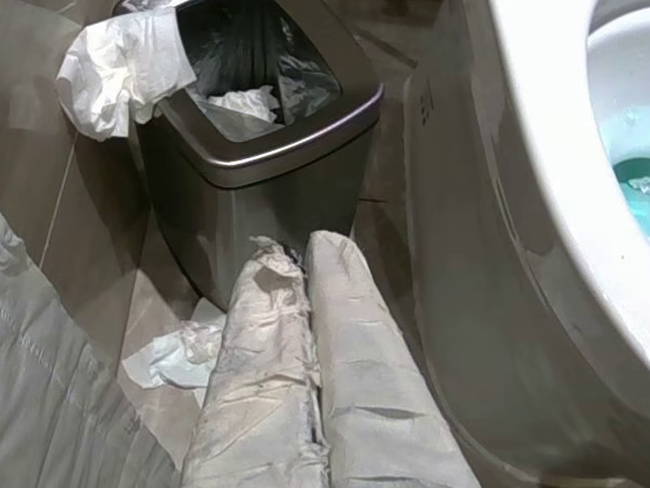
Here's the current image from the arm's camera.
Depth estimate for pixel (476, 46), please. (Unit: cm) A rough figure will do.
I'd say 50 cm.

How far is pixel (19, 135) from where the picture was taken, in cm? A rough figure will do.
47 cm from the camera.

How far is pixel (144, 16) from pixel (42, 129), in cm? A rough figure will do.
Just about 14 cm.

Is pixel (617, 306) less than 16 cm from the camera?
no

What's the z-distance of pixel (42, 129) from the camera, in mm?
It's 512 mm away.

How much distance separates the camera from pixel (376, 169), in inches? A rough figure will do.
I'd estimate 38 in.

